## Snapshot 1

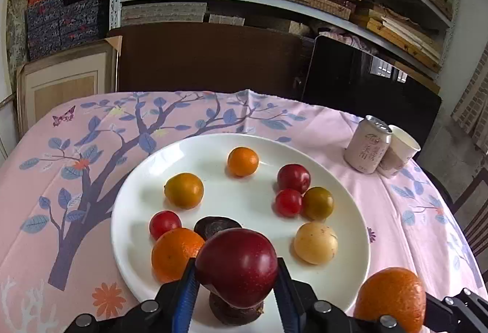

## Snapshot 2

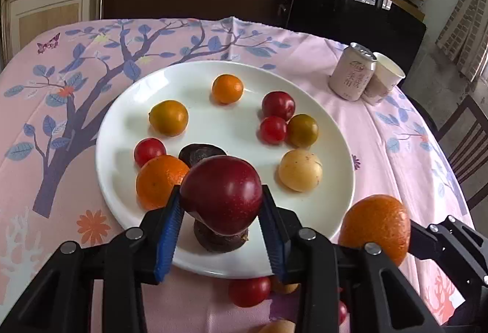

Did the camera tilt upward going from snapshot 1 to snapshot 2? no
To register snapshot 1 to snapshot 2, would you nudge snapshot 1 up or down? up
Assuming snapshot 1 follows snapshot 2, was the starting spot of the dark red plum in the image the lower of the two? no
